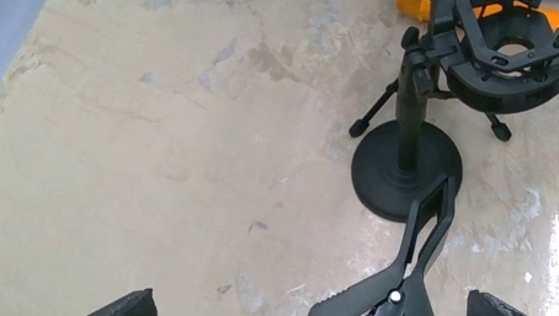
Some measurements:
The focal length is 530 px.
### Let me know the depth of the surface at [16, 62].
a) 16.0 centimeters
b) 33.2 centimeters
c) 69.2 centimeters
c) 69.2 centimeters

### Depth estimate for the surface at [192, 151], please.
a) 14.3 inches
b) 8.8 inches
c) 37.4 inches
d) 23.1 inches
d) 23.1 inches

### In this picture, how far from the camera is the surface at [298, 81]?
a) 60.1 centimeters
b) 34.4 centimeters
a) 60.1 centimeters

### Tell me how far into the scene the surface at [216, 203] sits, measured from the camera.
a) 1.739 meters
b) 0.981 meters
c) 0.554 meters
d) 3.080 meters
c) 0.554 meters

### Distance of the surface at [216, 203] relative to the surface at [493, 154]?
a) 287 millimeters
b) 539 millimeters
a) 287 millimeters

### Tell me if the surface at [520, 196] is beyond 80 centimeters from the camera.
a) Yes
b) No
b) No

